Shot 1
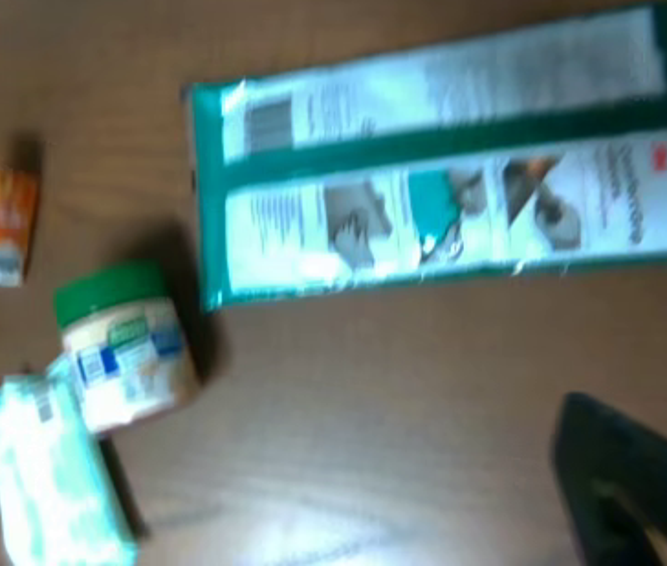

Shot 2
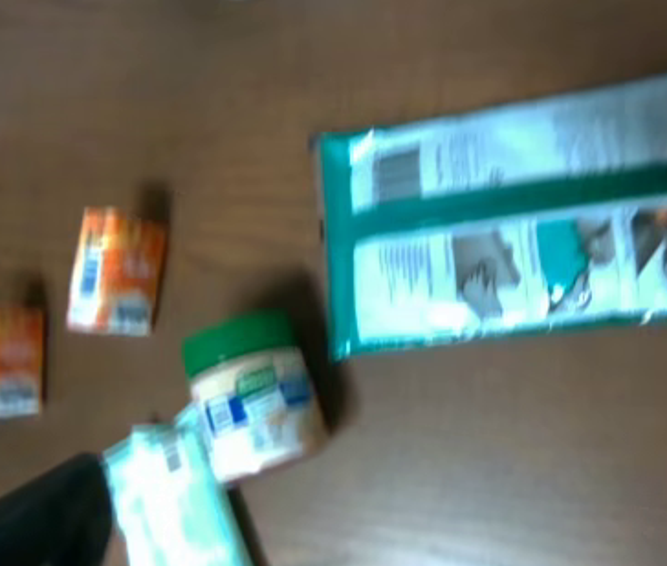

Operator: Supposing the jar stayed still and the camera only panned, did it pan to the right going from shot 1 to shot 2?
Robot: no
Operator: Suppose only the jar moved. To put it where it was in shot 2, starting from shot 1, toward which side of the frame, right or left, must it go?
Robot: right
